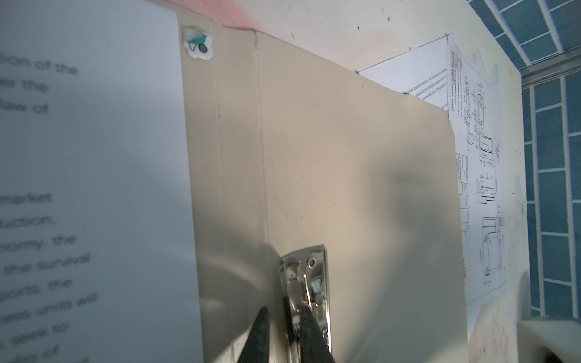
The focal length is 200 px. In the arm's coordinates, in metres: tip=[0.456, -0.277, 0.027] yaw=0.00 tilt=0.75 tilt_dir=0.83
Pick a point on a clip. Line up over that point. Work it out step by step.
Clip: at (311, 283)
Where the gripper would land: (271, 306)
Error right in the picture ≈ 0.022 m
Error up in the picture ≈ 0.007 m
Picture right, in the arm's axes = (cos(yaw), sin(yaw)) = (cos(0.00), sin(0.00)) = (1.000, 0.000)
Picture up, in the arm's axes = (-sin(yaw), cos(yaw)) = (0.000, 1.000)
Move = error right · picture right + error up · picture up = 0.022 · (1.000, 0.000) + 0.007 · (0.000, 1.000) = (0.022, 0.007) m
Target = tip + move = (0.456, -0.277) + (0.022, 0.007) = (0.478, -0.270) m
Length of the move = √(0.022² + 0.007²) = 0.023 m
Lined up already (within 0.02 m)? 0.023 ≥ 0.02, so no
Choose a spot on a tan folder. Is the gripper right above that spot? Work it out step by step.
Tan folder: at (346, 157)
Where the gripper would land: (271, 306)
Error right in the picture ≈ 0.052 m
Error up in the picture ≈ 0.076 m
Picture right, in the arm's axes = (cos(yaw), sin(yaw)) = (cos(0.00), sin(0.00)) = (1.000, 0.000)
Picture up, in the arm's axes = (-sin(yaw), cos(yaw)) = (0.000, 1.000)
Move = error right · picture right + error up · picture up = 0.052 · (1.000, 0.000) + 0.076 · (0.000, 1.000) = (0.052, 0.076) m
Target = tip + move = (0.456, -0.277) + (0.052, 0.076) = (0.508, -0.201) m
Length of the move = √(0.052² + 0.076²) = 0.092 m
Lined up (within 0.02 m)? 0.092 ≥ 0.02, so no
